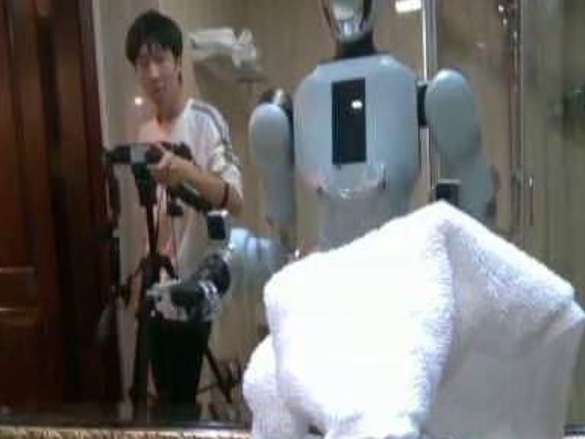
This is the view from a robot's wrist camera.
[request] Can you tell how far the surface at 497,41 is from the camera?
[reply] 2387 millimetres
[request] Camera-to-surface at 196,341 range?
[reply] 1642 millimetres
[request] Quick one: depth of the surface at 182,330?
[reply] 1621 millimetres
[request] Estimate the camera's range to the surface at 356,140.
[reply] 993 millimetres
